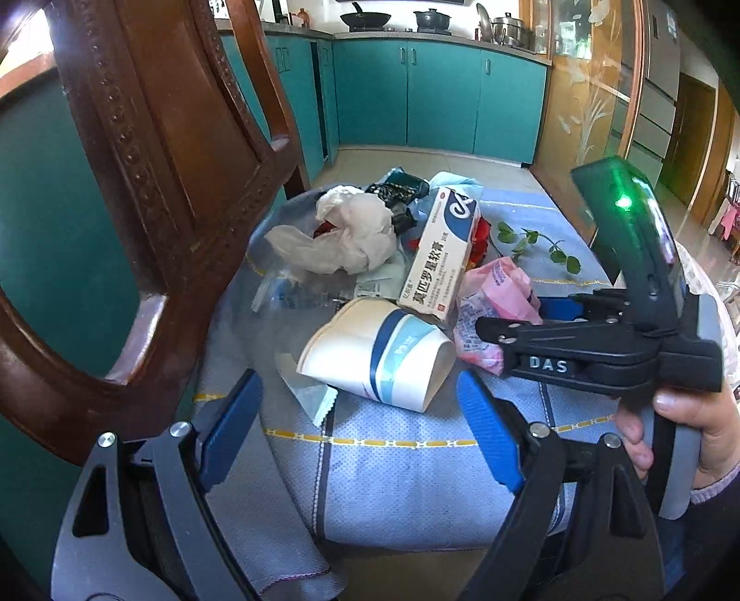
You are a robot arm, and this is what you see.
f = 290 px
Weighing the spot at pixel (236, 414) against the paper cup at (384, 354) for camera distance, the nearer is the spot at pixel (236, 414).
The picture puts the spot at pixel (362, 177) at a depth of 1368 millimetres.
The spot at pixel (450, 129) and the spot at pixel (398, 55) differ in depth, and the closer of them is the spot at pixel (398, 55).
